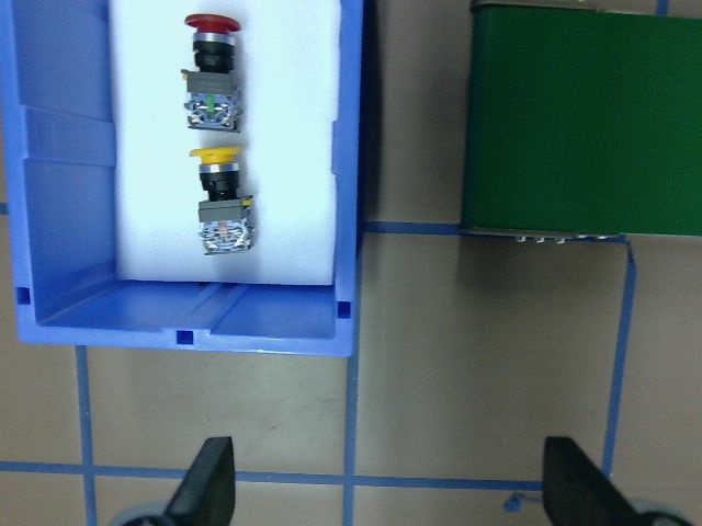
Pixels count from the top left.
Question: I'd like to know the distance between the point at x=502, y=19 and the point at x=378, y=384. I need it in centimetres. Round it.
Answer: ~31cm

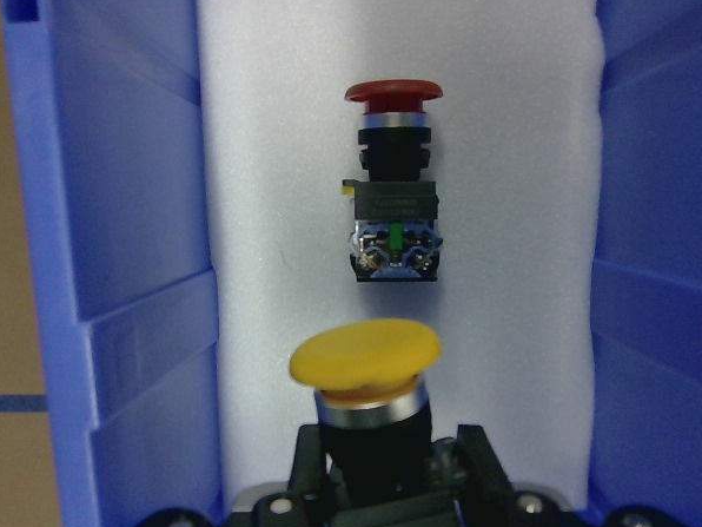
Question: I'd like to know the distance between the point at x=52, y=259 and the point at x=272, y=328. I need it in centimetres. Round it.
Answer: ~12cm

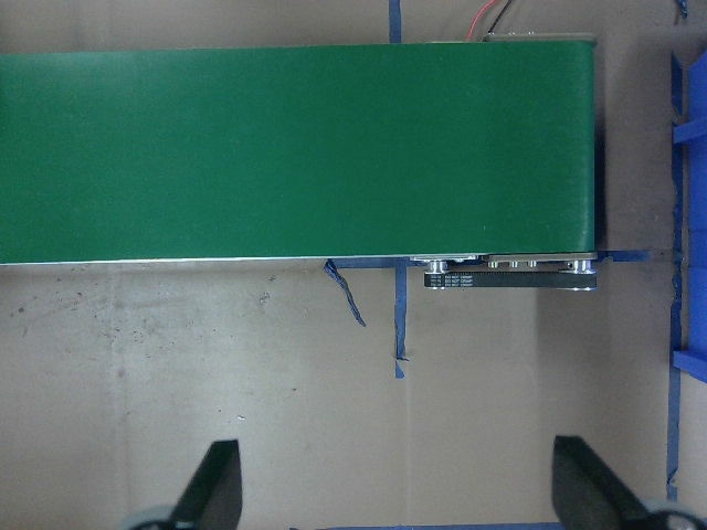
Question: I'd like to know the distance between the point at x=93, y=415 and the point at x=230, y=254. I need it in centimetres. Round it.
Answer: ~21cm

